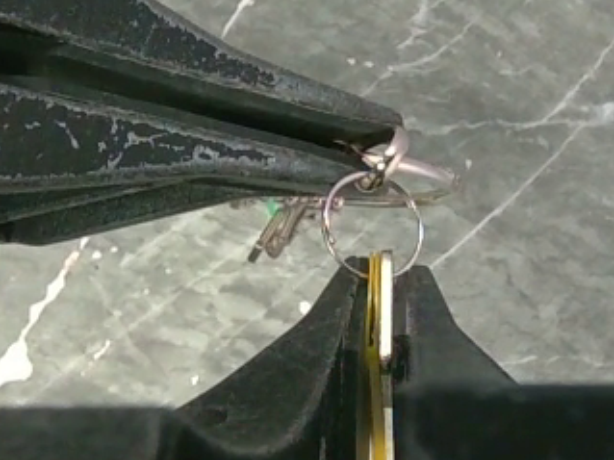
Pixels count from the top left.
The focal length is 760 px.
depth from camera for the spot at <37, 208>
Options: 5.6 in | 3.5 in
5.6 in
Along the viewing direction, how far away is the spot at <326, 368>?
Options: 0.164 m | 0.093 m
0.093 m
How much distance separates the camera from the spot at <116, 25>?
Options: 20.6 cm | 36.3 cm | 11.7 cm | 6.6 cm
11.7 cm
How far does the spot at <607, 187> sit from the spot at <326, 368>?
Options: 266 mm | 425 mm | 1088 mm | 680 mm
425 mm
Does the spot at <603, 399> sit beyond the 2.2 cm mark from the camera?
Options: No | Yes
Yes
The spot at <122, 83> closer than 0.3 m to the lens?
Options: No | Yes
Yes
